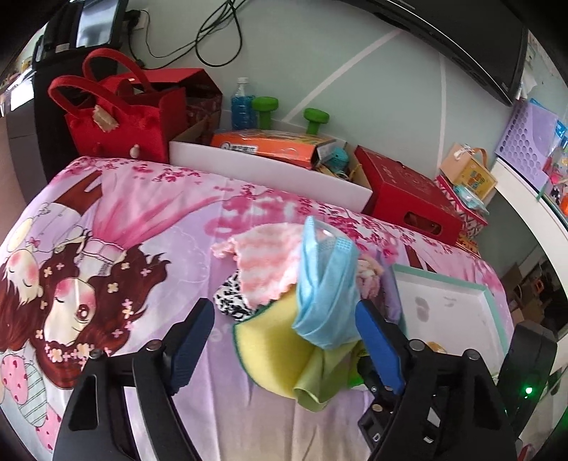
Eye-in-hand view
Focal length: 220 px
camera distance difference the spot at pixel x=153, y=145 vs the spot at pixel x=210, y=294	12.5 cm
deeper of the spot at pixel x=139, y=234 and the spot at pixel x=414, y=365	The spot at pixel x=139, y=234
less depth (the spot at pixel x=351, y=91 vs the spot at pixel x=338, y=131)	The spot at pixel x=351, y=91
